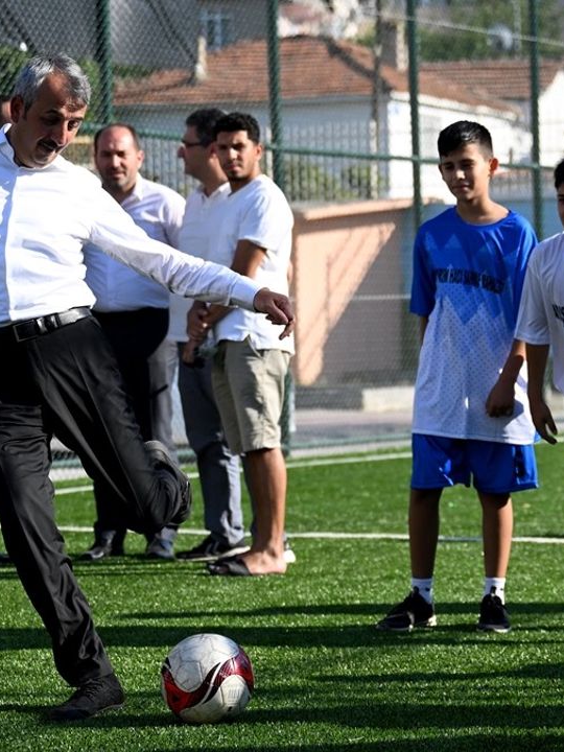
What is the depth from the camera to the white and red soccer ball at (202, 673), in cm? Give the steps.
Edges: (161, 678), (254, 678)
Actual span across the view ~ 25.5 cm
Apparent span = 254 - 161 = 93 px
Focal length ~ 1710 px
Depth = focal length * actual span / apparent span = 1710 * 25.5 / 93 = 468.9 cm
